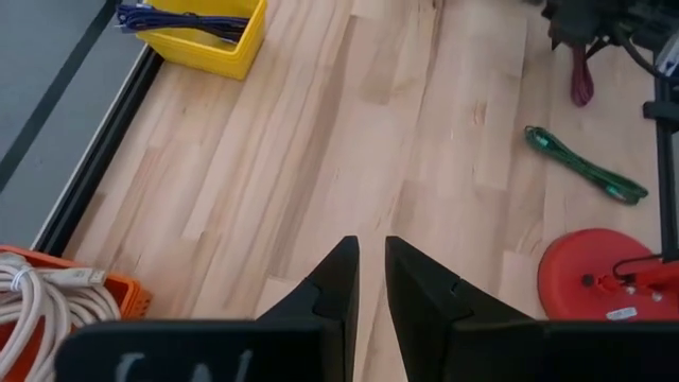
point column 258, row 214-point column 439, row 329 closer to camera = point column 439, row 329
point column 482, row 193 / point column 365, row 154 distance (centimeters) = 16.3
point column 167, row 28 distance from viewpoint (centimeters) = 45.9
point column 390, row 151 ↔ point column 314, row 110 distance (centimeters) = 12.3
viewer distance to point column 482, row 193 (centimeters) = 45.2
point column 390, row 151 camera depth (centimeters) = 46.9
